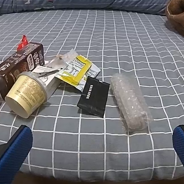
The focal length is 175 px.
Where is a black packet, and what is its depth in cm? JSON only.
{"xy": [94, 96], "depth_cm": 39.3}
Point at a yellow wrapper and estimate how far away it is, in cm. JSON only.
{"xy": [76, 69], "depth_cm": 43.9}
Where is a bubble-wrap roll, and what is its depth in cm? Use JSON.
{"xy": [129, 104], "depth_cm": 34.5}
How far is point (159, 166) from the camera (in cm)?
30.3
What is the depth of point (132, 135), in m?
0.33
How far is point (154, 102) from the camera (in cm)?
40.7
